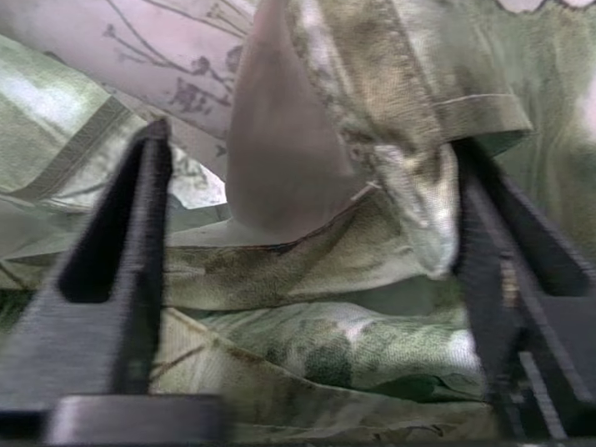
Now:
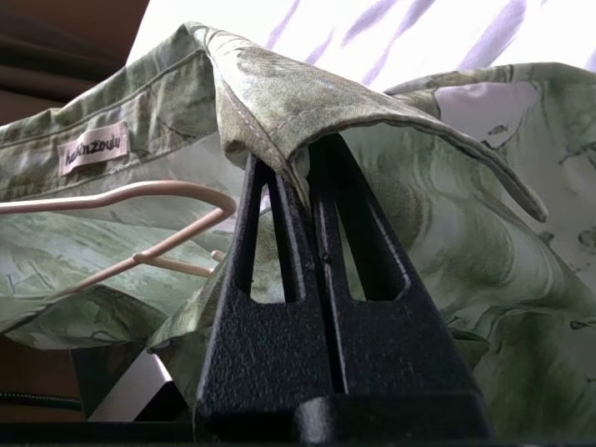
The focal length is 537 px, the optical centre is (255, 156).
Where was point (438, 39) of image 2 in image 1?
out of view
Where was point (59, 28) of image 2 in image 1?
out of view
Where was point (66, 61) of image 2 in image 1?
out of view
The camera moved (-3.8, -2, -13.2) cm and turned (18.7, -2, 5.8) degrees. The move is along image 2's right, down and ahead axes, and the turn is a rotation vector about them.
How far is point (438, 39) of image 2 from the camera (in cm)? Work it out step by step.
In image 1: out of view, so can't triangulate
Estimated depth ≈ 32.7 cm
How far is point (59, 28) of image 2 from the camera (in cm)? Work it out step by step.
In image 1: out of view, so can't triangulate
Estimated depth ≈ 135.2 cm
